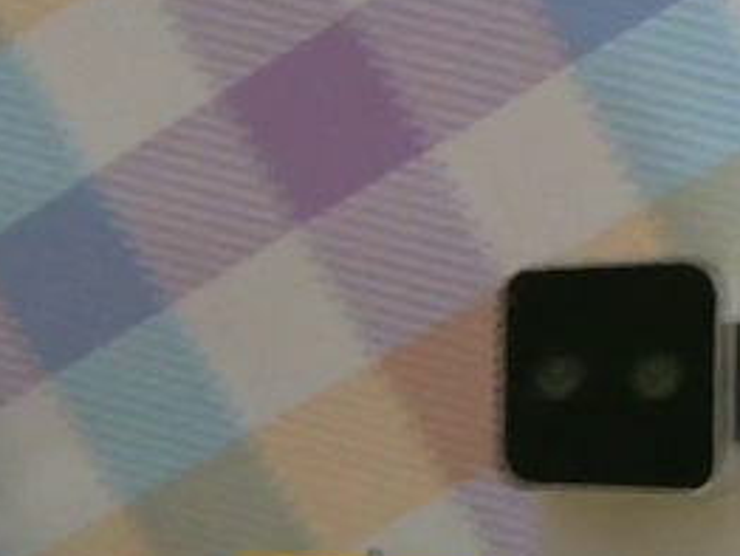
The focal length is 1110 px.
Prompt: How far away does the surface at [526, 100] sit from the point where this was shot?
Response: 63.4 cm

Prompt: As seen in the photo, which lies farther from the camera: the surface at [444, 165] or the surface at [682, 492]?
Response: the surface at [444, 165]

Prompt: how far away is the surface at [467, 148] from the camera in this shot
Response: 63.8 cm

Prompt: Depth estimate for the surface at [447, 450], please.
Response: 64.5 cm

